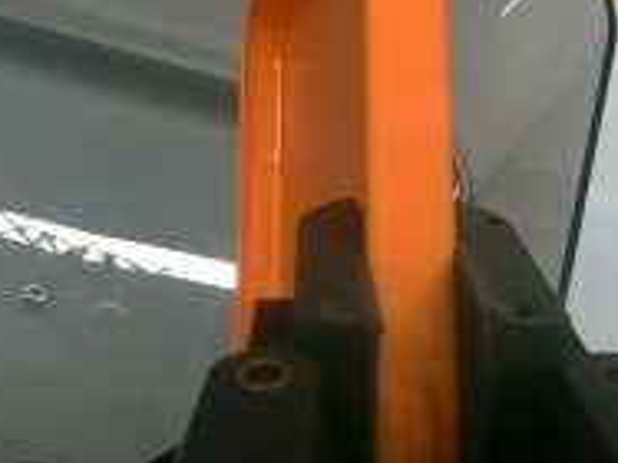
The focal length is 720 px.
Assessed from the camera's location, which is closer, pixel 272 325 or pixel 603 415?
pixel 603 415

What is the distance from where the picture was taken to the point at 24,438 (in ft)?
0.636

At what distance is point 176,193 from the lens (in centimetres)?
21.4

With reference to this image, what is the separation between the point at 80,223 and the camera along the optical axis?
0.690 ft

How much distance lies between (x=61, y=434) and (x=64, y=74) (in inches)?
4.21

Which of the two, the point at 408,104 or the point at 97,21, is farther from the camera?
the point at 97,21

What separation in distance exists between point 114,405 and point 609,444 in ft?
0.525

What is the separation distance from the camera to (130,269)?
20.7 cm

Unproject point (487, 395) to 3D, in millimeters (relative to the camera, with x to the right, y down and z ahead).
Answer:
(19, 17, 76)

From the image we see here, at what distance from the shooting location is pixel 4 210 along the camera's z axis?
0.690 feet

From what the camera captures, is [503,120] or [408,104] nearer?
[408,104]

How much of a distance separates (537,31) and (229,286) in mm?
130

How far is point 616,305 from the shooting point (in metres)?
0.210

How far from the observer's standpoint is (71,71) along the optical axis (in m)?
0.223

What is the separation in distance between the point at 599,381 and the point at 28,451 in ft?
0.548

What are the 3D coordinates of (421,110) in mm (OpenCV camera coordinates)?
(15, -16, 93)

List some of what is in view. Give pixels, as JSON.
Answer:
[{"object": "orange phone case", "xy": [361, 81]}]

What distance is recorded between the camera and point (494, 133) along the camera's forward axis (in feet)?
0.730
